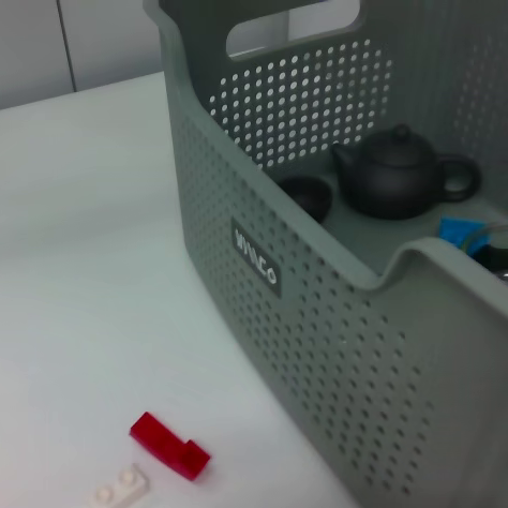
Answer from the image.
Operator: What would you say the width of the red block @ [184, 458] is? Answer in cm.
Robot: 1.6 centimeters or so.
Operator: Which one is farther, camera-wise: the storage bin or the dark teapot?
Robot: The dark teapot, it's more distant.
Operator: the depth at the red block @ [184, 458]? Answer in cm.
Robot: It's roughly 37.2 centimeters from the lens.
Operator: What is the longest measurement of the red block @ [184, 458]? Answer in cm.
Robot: close to 4.8 centimeters
